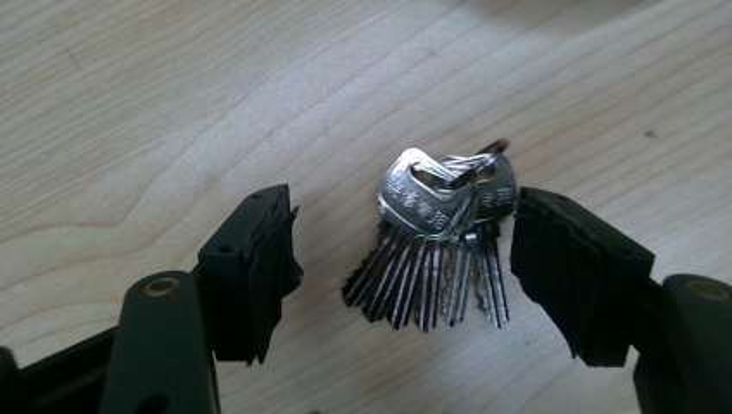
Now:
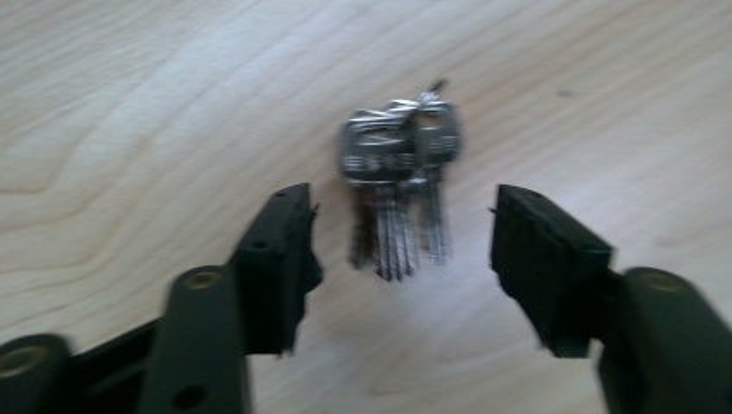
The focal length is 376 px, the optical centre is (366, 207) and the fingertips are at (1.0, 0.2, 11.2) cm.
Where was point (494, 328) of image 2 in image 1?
[576, 397]
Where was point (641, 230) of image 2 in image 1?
out of view
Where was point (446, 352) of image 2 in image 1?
out of view
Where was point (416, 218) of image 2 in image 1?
[473, 276]
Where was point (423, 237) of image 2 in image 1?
[480, 296]
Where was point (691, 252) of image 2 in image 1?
out of view
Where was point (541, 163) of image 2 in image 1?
[626, 208]
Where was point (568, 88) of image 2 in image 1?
[656, 128]
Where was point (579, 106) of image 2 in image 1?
[669, 146]
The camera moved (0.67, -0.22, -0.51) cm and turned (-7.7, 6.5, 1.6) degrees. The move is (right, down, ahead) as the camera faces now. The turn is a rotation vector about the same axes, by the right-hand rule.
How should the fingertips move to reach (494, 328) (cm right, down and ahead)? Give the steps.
In image 1: (576, 397)
Lens distortion: small
Without the rotation = (576, 397) rotated by (7.7, -6.5, -1.6) degrees = (518, 325)
Parallax in x = 518 - 494 = 24 px
Pixels from centre = 518 - 366 = 152 px
Depth = (focal length * move right - pixels from centre * move ahead) / parallax = (376 * 0.67 - 152 * (-0.51)) / 24 = (251.92 - (-77.52)) / 24 = 329.44 / 24 = 13.7 cm
Right of the camera = (x - centre x) * depth / focal length = (494 - 366) * 13.7 / 376 = 4.7 cm
Down from the camera = (y - centre y) * depth / focal length = (328 - 207) * 13.7 / 376 = 4.4 cm
From the fingertips = (right, down, depth) - fingertips = (4.7, 4.4, 13.7) - (1.0, 0.2, 11.2) = (3.7, 4.2, 2.5) cm
Between the fingers? no
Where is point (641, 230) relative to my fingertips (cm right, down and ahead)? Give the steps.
In image 1: out of view, so can't triangulate
Depth ~ 12.9 cm
Right of the camera = (x - centre x) * depth / focal length = (641 - 366) * 12.9 / 376 = 9.4 cm
Down from the camera = (y - centre y) * depth / focal length = (230 - 207) * 12.9 / 376 = 0.8 cm
From the fingertips = (right, down, depth) - fingertips = (9.4, 0.8, 12.9) - (1.0, 0.2, 11.2) = (8.4, 0.6, 1.7) cm
Between the fingers? no
